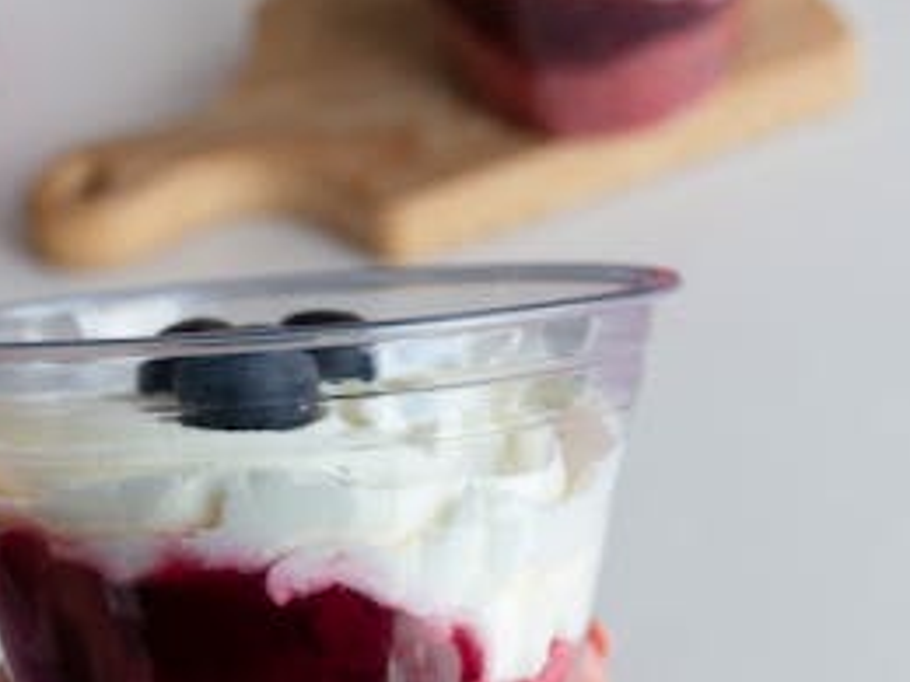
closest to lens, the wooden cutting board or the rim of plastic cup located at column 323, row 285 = the rim of plastic cup
